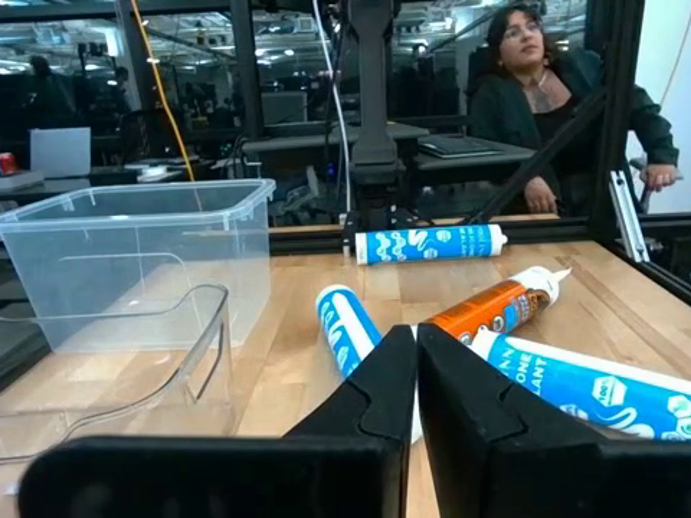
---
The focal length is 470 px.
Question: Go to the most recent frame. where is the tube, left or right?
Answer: right

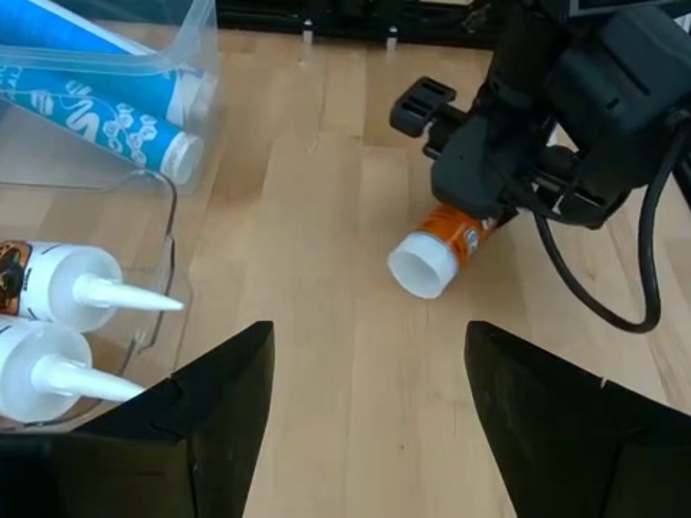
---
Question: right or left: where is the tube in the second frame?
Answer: left

